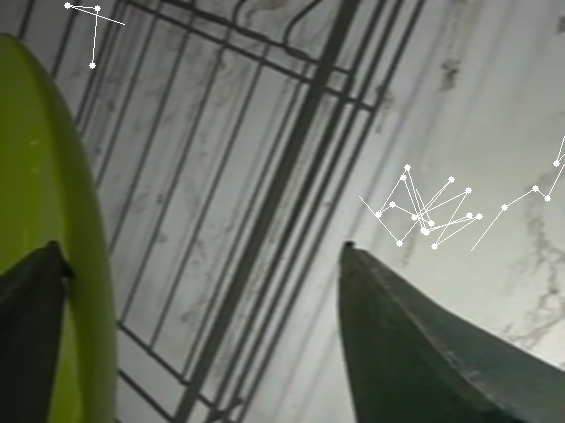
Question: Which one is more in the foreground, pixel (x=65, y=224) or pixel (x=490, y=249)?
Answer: pixel (x=65, y=224)

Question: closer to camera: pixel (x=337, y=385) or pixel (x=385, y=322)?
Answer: pixel (x=385, y=322)

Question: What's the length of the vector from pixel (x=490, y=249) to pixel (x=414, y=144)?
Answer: 0.064 m

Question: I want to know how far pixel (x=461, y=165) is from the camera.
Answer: 0.381 m

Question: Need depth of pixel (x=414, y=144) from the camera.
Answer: 0.395 m

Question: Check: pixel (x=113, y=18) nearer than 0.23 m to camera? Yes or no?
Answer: no

